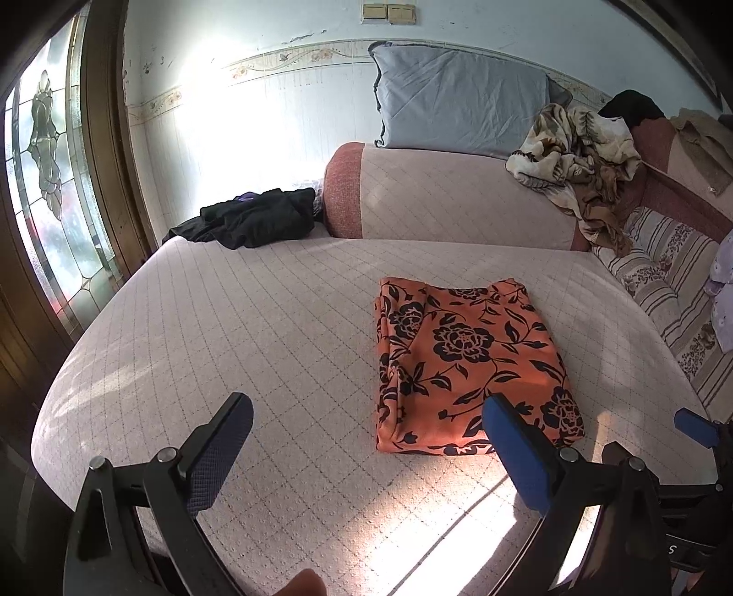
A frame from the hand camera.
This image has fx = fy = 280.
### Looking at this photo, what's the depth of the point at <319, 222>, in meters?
0.762 m.

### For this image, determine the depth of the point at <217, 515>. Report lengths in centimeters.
20.9 cm.

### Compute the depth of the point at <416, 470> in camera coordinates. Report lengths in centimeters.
26.3 cm.

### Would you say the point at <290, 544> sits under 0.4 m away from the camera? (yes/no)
Yes.

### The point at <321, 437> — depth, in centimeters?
30.1 cm.

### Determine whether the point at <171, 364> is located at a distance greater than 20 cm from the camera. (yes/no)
Yes.

